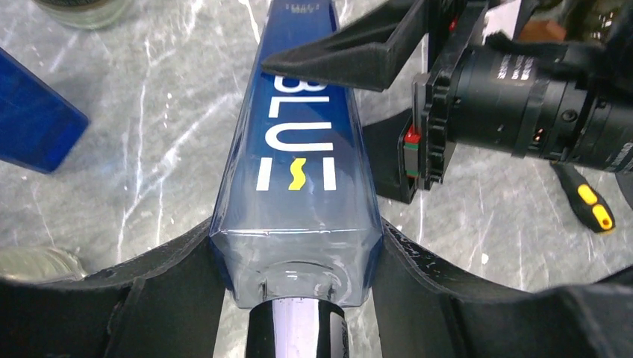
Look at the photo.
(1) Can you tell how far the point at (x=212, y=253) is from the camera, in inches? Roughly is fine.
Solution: Roughly 4 inches from the viewpoint.
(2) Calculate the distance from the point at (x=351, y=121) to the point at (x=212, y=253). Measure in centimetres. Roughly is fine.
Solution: roughly 9 centimetres
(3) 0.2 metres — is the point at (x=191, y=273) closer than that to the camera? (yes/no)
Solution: Yes.
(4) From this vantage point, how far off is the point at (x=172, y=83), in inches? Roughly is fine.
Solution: Looks like 12 inches.
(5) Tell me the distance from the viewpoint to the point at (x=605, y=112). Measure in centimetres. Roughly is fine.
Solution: The camera is 14 centimetres from the point at (x=605, y=112).
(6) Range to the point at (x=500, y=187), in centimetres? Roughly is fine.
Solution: 37 centimetres.
